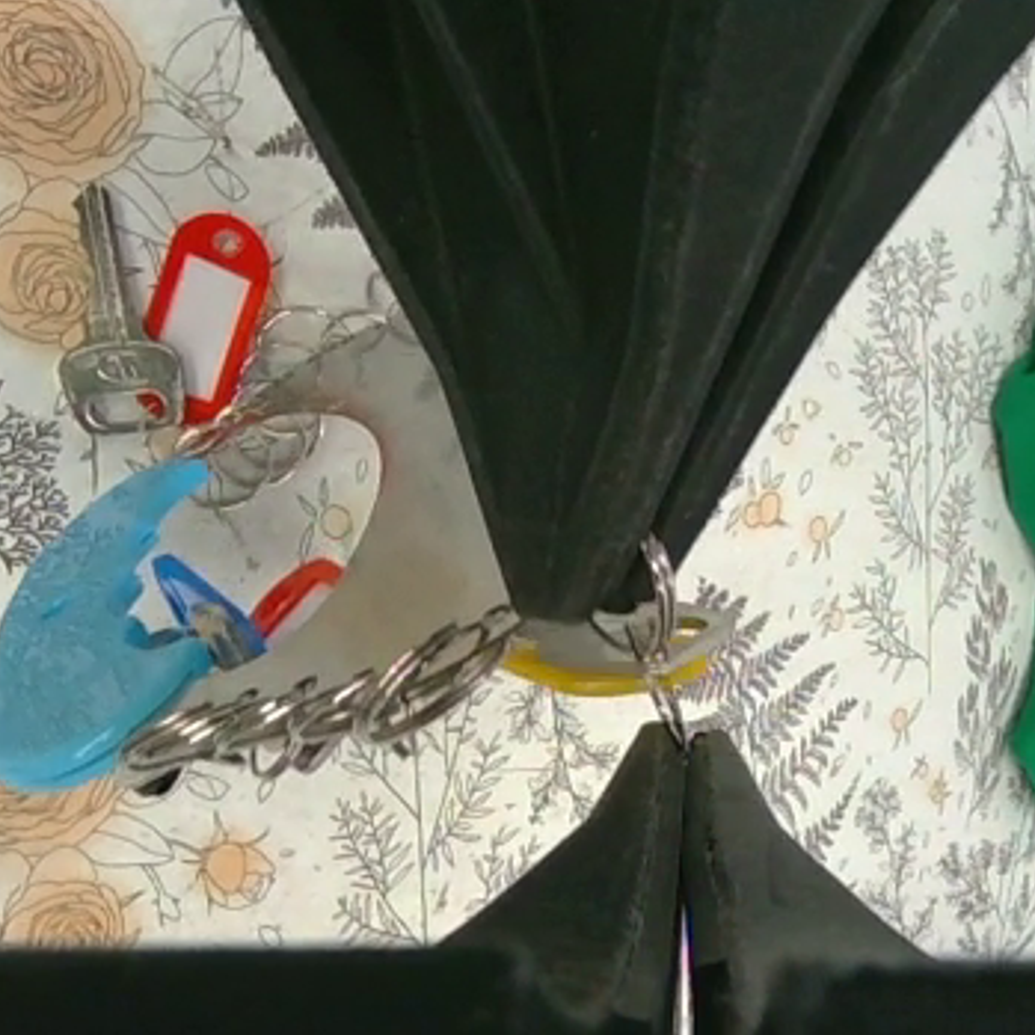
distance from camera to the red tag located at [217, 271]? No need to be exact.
roughly 260mm

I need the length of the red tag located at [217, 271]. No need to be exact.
roughly 38mm

